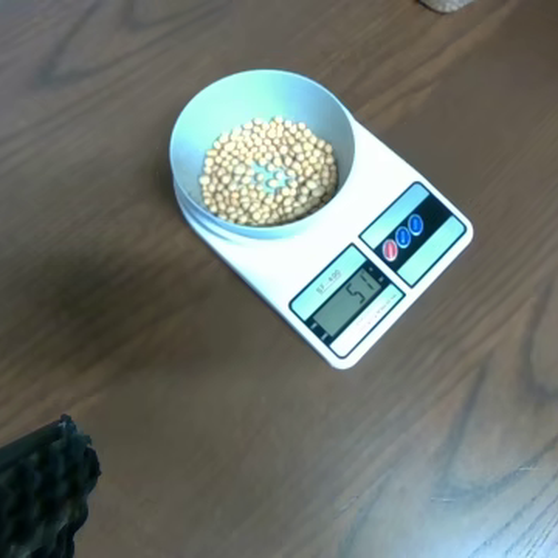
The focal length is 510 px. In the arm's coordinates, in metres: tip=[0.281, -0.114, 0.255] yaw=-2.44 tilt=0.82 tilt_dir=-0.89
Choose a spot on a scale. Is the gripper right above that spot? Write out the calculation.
Scale: pixel (343, 265)
Going straight down, the gripper lands at: (323, 466)
Gap right in the image ≈ 0.011 m
Gap up in the image ≈ 0.136 m
Image right, in the arm's axes = (cos(yaw), sin(yaw)) = (cos(-2.44), sin(-2.44)) = (-0.764, -0.645)
Image up, in the arm's axes = (-sin(yaw), cos(yaw)) = (0.645, -0.764)
Move = gap right × image right + gap up × image up = 0.011 × (-0.764, -0.645) + 0.136 × (0.645, -0.764) = (0.079, -0.111) m
New position = tip + move = (0.281, -0.114) + (0.079, -0.111) = (0.360, -0.225) m
Distance to move = √(0.079² + (-0.111)²) = 0.136 m
Lined up (within 0.02 m)? 0.136 ≥ 0.02, so no
